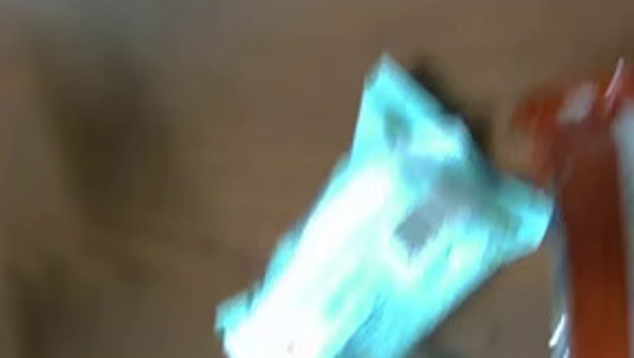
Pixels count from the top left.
Query: Is the surface at <569, 97> less than 5 inches out from the lens? Yes or no?
Result: No
Query: For the log: distance between the surface at <99, 253> and the surface at <132, 348>? In inches, please. Tell me briefly.
Result: About 2.5 inches apart.
Query: i need the depth for the surface at <132, 348>
In inches, please. Tell me briefly.
Result: Somewhere near 13.4 inches.
Query: The surface at <411, 132> — depth? In inches, please. Tell me briefly.
Result: 9.1 inches, roughly.
Query: Which is nearer in depth, the surface at <330, 306> or the surface at <99, 253>? Tell me briefly.
Result: The surface at <330, 306> is closer to the camera.
